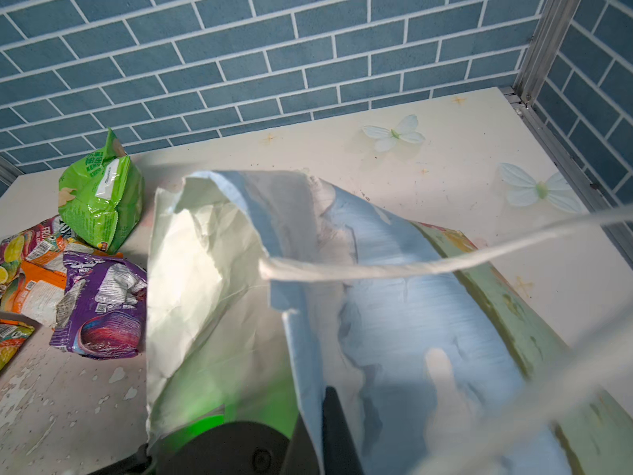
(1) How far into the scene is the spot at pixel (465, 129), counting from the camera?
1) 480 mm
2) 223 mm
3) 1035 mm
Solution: 1)
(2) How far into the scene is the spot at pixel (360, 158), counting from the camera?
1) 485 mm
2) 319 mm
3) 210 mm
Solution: 1)
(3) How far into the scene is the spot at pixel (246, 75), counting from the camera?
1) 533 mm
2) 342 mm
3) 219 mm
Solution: 1)
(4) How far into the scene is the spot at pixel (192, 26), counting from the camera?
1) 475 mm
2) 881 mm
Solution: 1)
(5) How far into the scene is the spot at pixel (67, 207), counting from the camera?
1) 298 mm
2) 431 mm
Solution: 2)
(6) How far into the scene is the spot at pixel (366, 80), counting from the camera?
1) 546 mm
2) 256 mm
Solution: 1)
